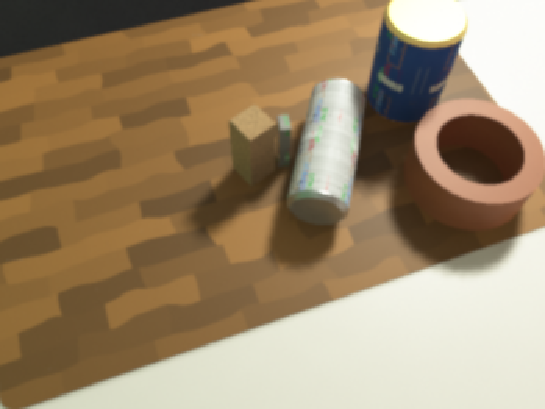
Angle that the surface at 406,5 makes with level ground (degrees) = 0
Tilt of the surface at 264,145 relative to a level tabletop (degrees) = 90
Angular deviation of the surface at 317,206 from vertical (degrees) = 1
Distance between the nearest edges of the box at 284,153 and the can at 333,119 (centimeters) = 0.7
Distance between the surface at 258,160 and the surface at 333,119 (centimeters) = 7.6
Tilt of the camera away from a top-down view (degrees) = 30
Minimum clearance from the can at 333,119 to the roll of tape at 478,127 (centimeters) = 4.7
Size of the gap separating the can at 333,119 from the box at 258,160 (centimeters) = 1.9
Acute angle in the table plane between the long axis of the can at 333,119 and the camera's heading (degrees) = 11
